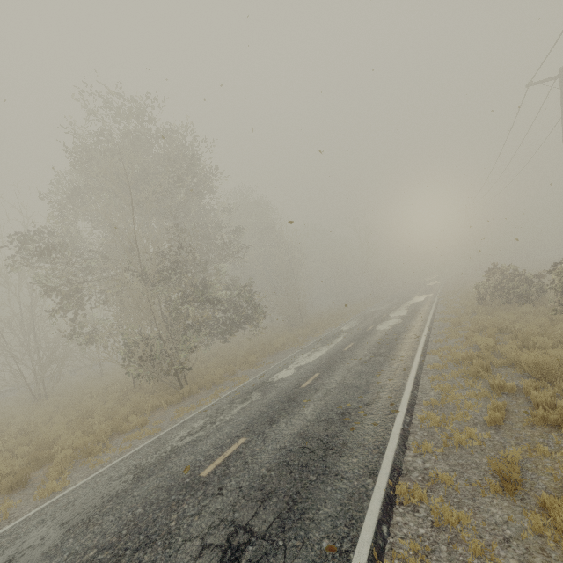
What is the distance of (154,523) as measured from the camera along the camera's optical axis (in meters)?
4.93

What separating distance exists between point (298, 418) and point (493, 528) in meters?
4.73

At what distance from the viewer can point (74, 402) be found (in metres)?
15.7

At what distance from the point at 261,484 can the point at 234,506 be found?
2.08ft

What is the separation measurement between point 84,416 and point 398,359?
1452 centimetres

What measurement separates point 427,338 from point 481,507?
1090cm

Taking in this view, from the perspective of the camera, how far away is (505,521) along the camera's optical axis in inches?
153

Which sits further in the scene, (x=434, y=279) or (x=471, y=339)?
(x=434, y=279)

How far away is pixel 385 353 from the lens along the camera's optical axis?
12656 millimetres

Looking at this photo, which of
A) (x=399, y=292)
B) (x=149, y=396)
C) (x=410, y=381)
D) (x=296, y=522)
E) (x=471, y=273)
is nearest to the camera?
(x=296, y=522)

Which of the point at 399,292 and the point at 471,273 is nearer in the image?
the point at 399,292

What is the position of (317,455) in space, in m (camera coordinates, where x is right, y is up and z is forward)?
(0.76, -3.70, 6.00)

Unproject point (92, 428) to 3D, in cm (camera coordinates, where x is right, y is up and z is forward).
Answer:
(-800, -625, 1194)

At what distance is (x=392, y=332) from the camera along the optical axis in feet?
55.1

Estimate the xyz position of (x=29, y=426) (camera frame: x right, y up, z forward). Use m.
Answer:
(-11.79, -6.77, 13.17)

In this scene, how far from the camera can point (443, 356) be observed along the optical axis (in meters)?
10.9

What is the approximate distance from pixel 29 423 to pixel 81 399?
291 cm

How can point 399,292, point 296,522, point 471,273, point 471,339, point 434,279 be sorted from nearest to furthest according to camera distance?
point 296,522
point 471,339
point 399,292
point 471,273
point 434,279

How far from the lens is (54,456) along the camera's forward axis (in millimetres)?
9484

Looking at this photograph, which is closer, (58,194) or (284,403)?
(284,403)

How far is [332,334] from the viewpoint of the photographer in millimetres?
20625
